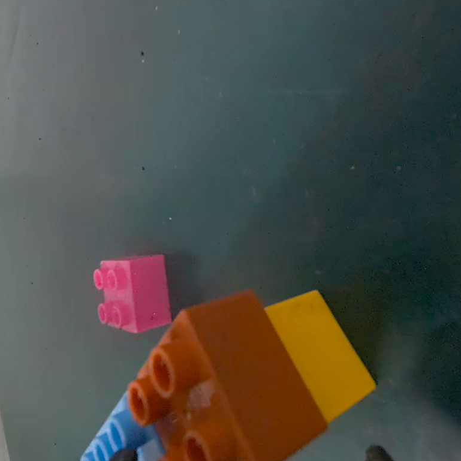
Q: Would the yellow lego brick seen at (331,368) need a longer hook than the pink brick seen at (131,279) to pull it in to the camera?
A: No.
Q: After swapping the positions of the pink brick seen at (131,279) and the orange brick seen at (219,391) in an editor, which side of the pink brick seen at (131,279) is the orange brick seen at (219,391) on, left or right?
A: Left.
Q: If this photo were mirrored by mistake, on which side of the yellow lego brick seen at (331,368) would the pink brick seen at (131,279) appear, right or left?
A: Right.
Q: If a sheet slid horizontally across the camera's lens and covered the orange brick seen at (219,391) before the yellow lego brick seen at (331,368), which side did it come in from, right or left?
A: Left.
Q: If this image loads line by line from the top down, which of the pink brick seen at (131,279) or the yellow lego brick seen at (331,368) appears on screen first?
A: The pink brick.
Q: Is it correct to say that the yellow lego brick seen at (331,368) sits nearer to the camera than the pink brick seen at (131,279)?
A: Yes.
